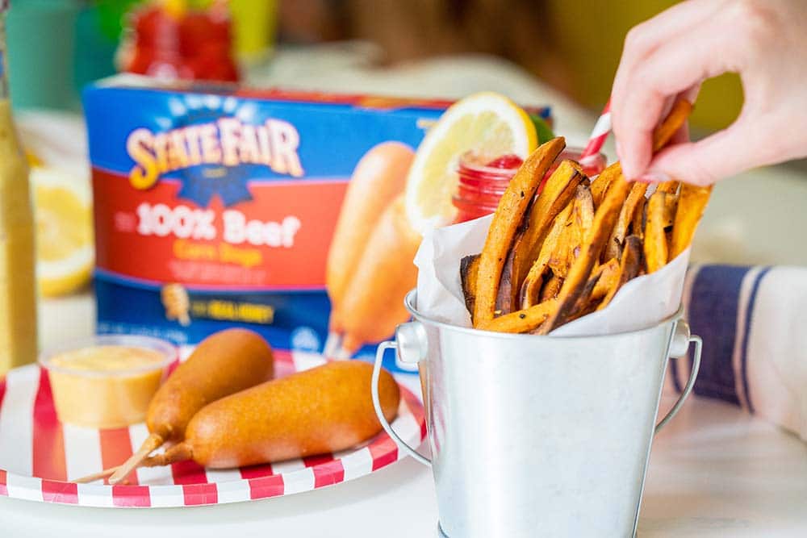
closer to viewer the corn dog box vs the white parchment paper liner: white parchment paper liner
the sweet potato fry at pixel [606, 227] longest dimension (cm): 9.8
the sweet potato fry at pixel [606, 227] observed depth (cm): 56.2
